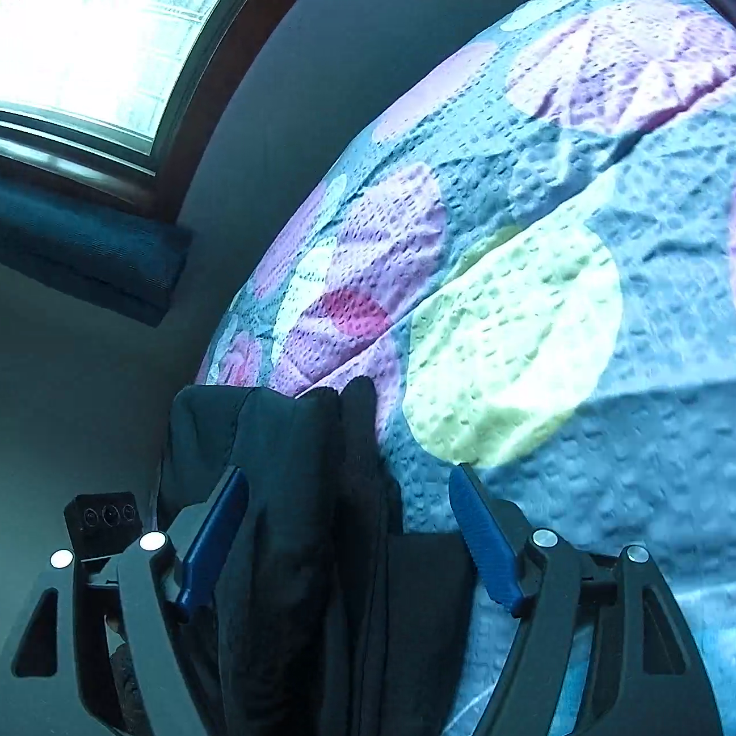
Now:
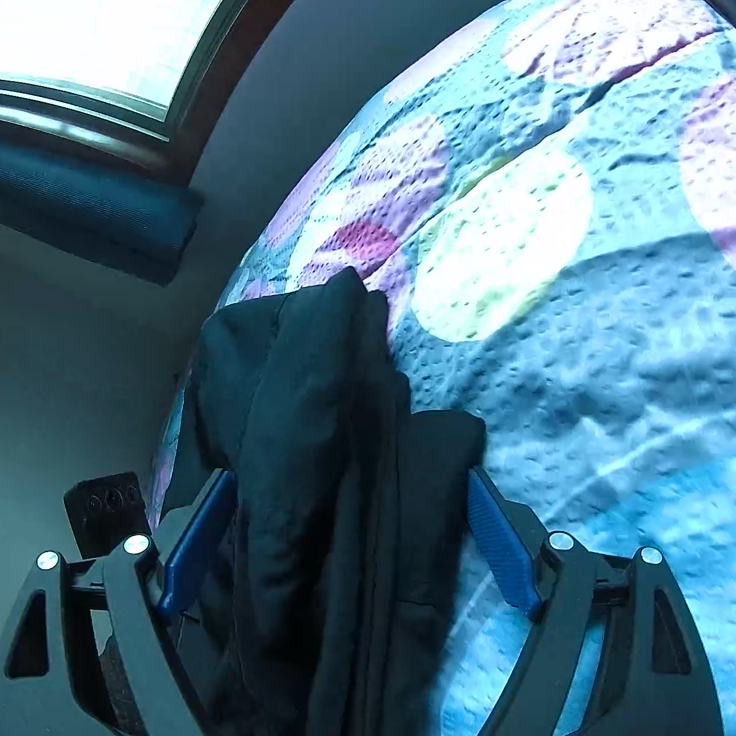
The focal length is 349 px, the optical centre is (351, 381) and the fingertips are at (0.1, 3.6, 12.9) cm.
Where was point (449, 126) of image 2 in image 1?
[445, 182]
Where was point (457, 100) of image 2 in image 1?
[454, 148]
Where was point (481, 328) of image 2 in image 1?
[481, 456]
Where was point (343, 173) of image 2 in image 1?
[329, 225]
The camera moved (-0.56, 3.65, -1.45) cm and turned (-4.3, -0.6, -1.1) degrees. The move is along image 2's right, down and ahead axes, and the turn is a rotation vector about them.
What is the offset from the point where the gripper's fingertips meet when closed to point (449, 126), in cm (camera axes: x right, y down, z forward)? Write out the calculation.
Same point in image 1: (445, 182)
Lens distortion: too large to triangulate
Depth ≈ 15.7 cm
Right of the camera ≈ 5.7 cm
Down from the camera ≈ -14.8 cm
From the fingertips = (right, down, depth) - fingertips = (5.7, -14.8, 15.7) - (0.1, 3.6, 12.9) = (5.6, -18.4, 2.8) cm
Would the fingertips close on that exact spot? no
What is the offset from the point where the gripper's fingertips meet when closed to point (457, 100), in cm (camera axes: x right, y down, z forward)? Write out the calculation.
Same point in image 1: (454, 148)
Lens distortion: too large to triangulate
Depth ≈ 15.5 cm
Right of the camera ≈ 6.5 cm
Down from the camera ≈ -17.2 cm
From the fingertips = (right, down, depth) - fingertips = (6.5, -17.2, 15.5) - (0.1, 3.6, 12.9) = (6.4, -20.8, 2.6) cm
Would the fingertips close on that exact spot? no
